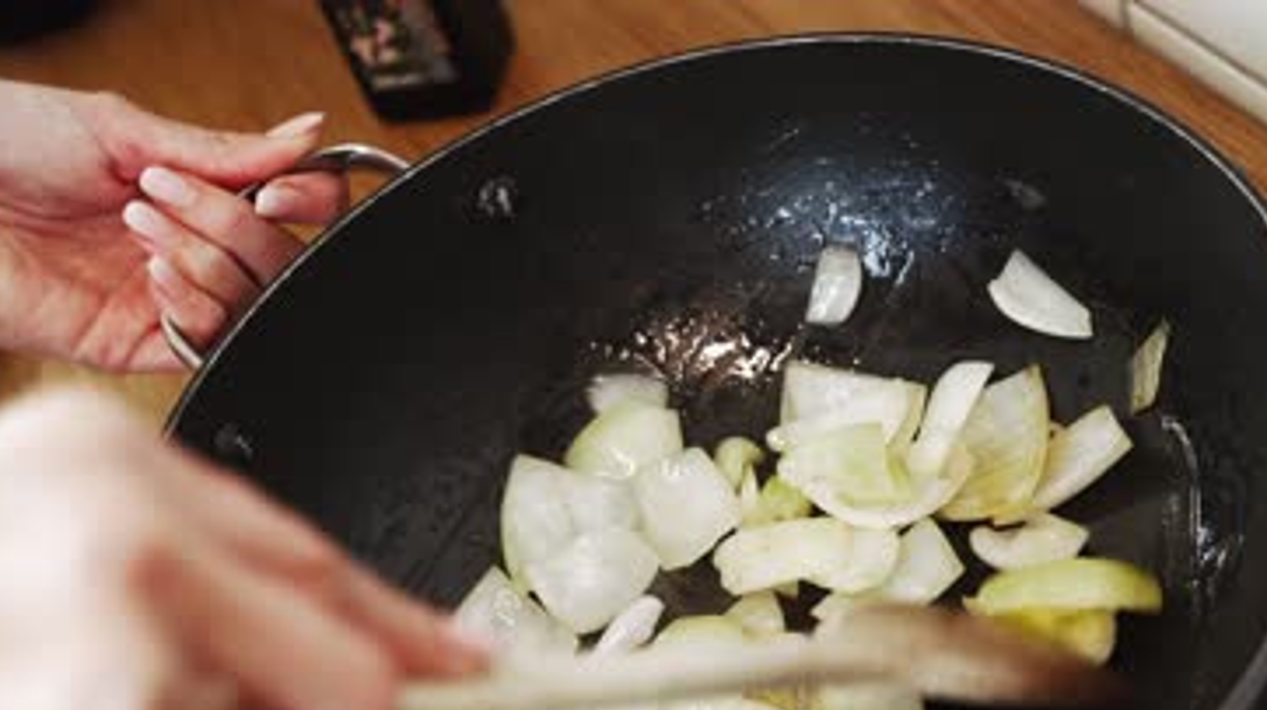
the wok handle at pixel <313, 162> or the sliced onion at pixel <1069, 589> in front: The sliced onion.
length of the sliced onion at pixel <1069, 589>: 6.0 centimetres.
